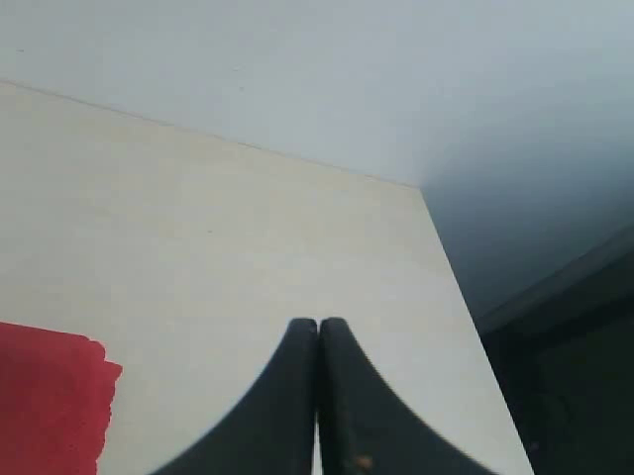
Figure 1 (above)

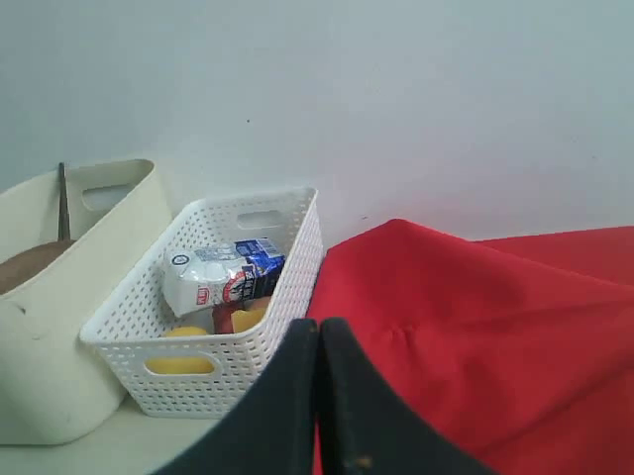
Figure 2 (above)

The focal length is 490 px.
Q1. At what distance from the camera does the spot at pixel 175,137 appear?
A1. approx. 49.8 cm

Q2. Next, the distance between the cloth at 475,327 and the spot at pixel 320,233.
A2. approx. 18.5 cm

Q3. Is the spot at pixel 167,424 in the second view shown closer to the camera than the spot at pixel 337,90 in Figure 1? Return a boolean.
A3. true

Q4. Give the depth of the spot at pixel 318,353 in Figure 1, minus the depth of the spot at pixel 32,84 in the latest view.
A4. -40.4 cm

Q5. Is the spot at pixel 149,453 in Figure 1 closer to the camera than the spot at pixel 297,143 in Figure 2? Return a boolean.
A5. true

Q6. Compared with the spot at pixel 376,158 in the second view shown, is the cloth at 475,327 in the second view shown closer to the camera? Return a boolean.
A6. true

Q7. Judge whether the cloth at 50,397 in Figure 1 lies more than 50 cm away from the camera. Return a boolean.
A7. false

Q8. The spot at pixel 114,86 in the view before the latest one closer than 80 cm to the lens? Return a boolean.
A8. true

